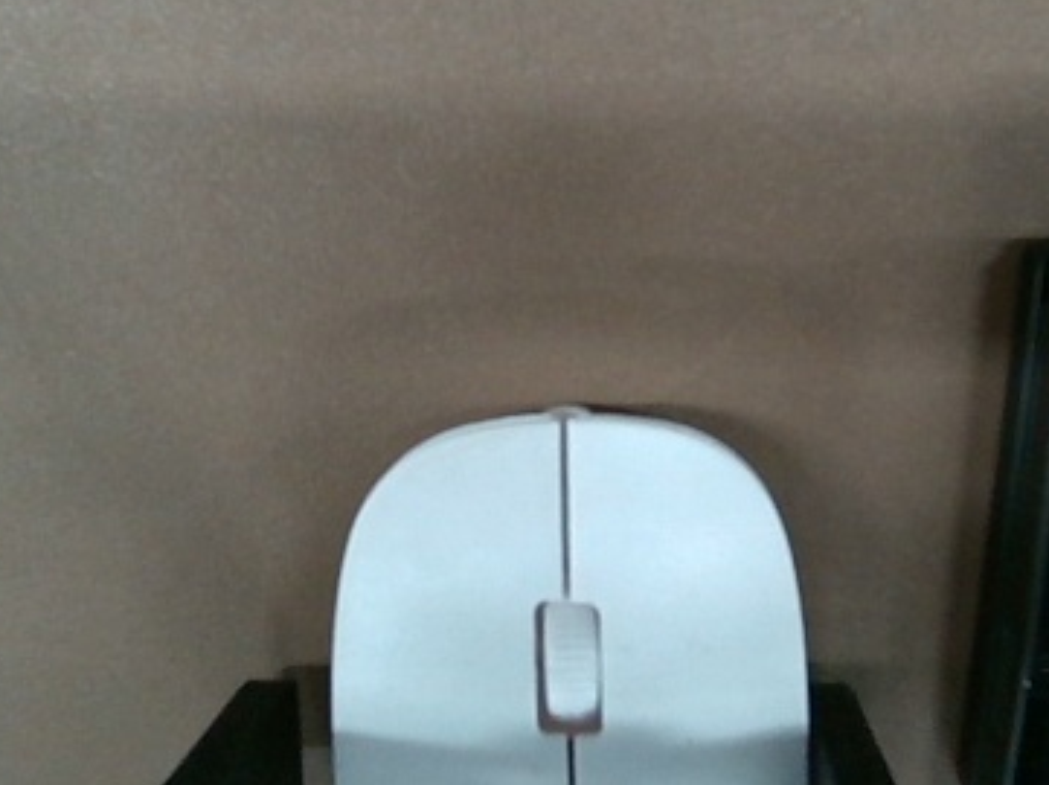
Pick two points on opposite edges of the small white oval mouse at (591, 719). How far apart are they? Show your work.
Physical size ≈ 5.5 cm
Edges: (332, 719), (806, 719)
Size in the image = 806 - 332 = 474 px
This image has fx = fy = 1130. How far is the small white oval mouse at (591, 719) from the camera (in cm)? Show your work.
Distance = focal length × physical size / size in the image = 1130 × 5.5 / 474 = 13.1 cm
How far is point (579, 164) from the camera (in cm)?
13.6
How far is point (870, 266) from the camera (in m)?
0.14
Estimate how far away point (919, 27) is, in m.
0.13
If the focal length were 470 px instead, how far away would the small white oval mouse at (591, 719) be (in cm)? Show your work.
Distance = focal length × physical size / size in the image = 470 × 5.5 / 474 = 5.5 cm
